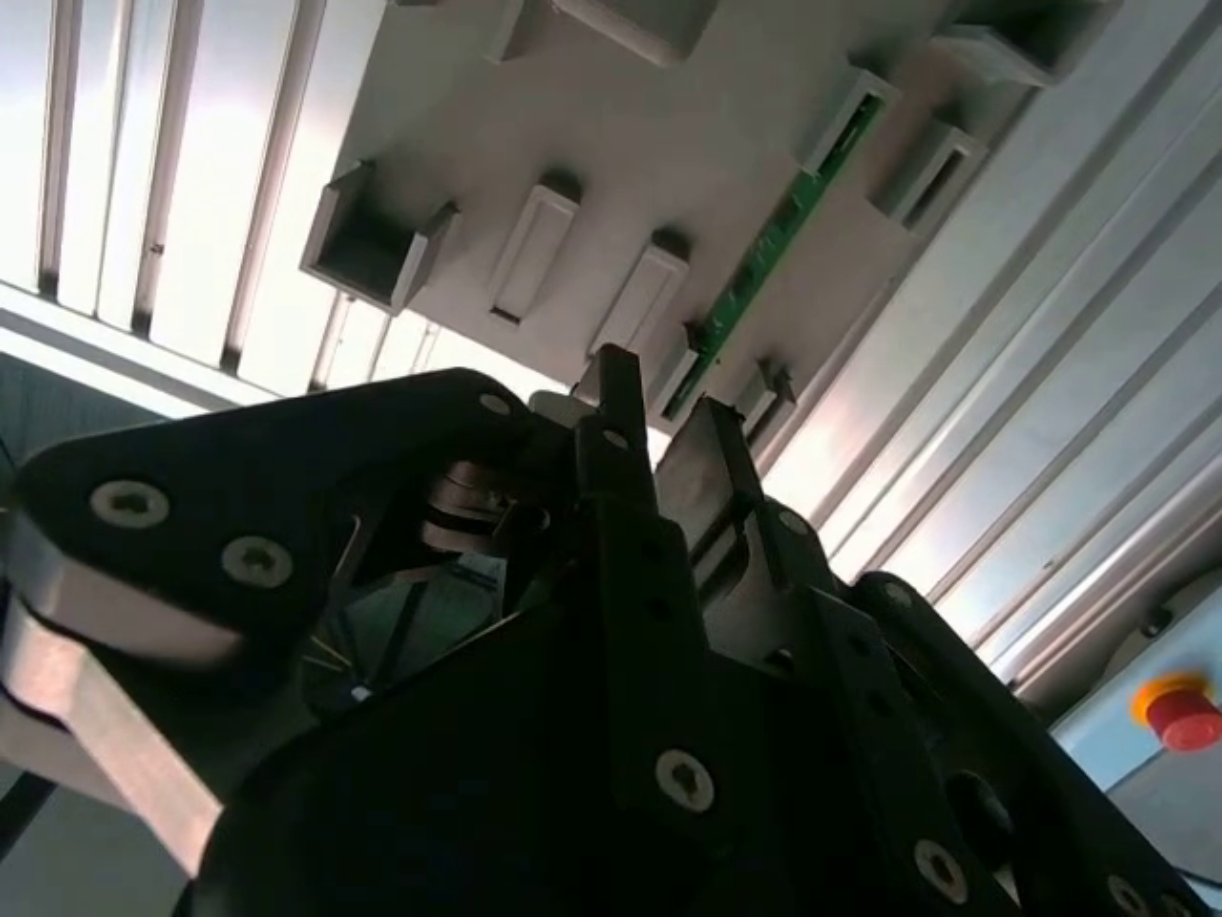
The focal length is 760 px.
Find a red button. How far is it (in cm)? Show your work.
Position in the image: (1186, 721)
Edge pixels: (1183, 690), (1183, 751)
Size in pixels = 751 − 690 = 61 px
True size ≈ 2.8 cm
Depth = focal length × true size ÷ size in pixels = 760 × 2.8 ÷ 61 = 34.9 cm
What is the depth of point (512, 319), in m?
0.301
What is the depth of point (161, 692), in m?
0.067
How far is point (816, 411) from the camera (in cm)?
33.7
